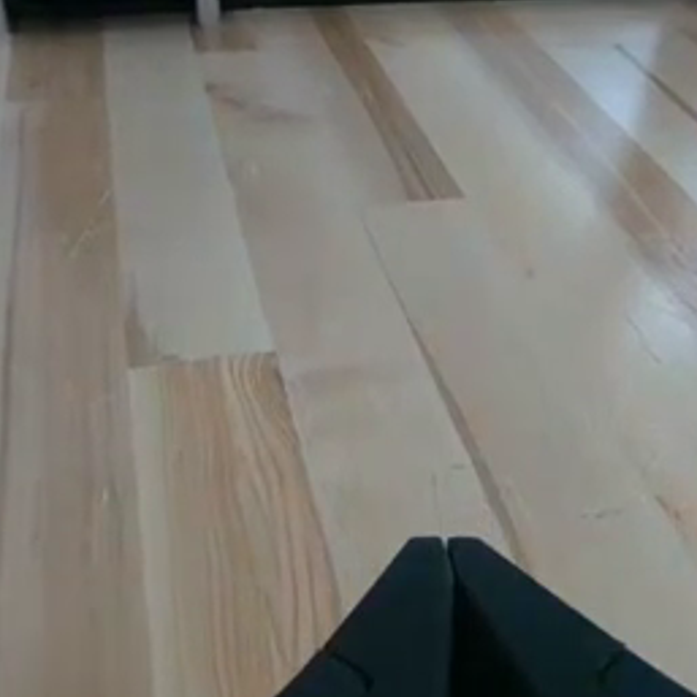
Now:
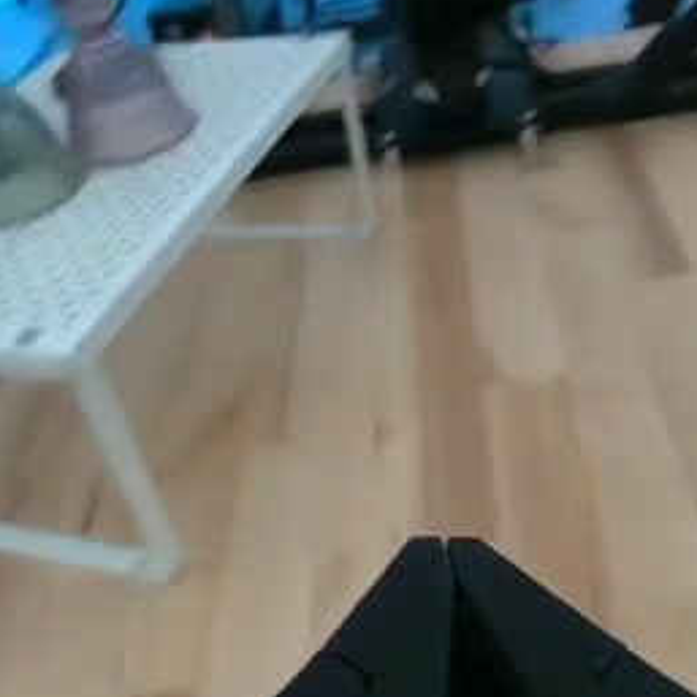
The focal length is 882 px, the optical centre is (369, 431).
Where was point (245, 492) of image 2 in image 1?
out of view
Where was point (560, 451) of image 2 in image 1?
[272, 492]
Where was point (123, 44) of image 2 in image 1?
out of view
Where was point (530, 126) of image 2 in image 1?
out of view
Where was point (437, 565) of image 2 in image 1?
on the gripper
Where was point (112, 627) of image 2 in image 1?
out of view
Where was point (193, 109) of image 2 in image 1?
out of view
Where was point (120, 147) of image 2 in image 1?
out of view
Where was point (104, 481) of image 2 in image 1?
out of view
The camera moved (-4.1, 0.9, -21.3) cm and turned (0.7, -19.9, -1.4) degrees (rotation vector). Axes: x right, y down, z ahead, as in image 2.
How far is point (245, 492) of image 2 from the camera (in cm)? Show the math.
In image 1: out of view, so can't triangulate
Estimated depth ≈ 45.4 cm
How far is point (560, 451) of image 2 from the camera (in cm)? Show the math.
In image 1: (272, 492)
Lens distortion: small
Corrected for the turn = (272, 492) rotated by (-0.7, 19.9, 1.4) degrees = (581, 506)
Shift in y = 506 - 451 = 55 px
Pixels from centre = 506 - 431 = 75 px
Depth = (focal length · move down - pixels from centre · move ahead) / shift = (882 · 0.9 - 75 · (-21.3)) / 55 = (793.8 - (-1597.5)) / 55 = 2391.3 / 55 = 43.5 cm
